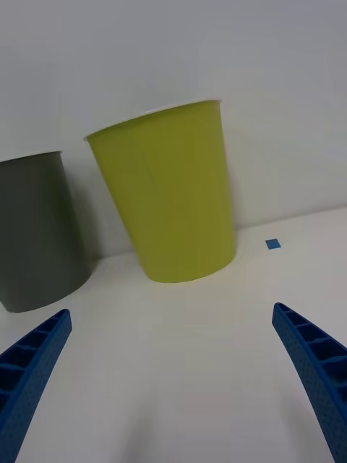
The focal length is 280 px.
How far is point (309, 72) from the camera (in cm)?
46.5
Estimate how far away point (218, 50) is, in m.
0.463
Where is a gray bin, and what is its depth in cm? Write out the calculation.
Pixel: (41, 248)
Opposite edges: (19, 158), (48, 303)
Size in pixels = sqrt((48 - 19)^2 + (303 - 158)^2) = 148 px
Real size ≈ 22.8 cm
Distance from the camera = focal length * real size / size in pixels = 280 * 22.8 / 148 = 43.1 cm
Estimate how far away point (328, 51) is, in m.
0.453
